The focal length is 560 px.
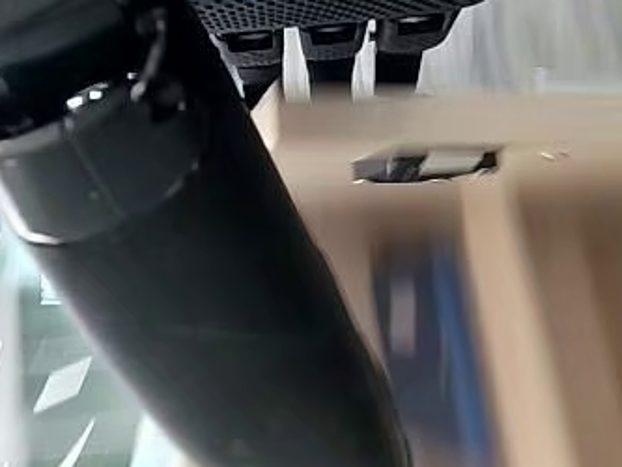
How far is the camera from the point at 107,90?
5.9 centimetres

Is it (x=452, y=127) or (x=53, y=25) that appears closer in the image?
(x=53, y=25)

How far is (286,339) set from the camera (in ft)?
0.250

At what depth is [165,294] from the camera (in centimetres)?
6.8

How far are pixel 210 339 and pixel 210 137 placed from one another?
0.085 feet

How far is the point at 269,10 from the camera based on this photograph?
0.240 ft

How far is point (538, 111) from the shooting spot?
0.156 metres

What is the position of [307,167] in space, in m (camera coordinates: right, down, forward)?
(-0.001, -0.016, 0.135)

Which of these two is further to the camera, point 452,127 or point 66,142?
point 452,127

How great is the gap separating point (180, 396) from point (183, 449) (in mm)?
11

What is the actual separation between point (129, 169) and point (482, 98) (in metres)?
0.113

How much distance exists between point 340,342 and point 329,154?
0.208ft

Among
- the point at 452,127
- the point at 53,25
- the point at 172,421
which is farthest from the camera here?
the point at 452,127

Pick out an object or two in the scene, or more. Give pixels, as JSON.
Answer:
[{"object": "blurred blue folder", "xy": [417, 337]}]

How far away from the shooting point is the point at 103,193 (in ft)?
0.199

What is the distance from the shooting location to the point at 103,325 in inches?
2.72

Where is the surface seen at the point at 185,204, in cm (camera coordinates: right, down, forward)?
(-1.5, -0.3, 6.4)

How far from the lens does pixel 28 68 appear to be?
5.8 centimetres
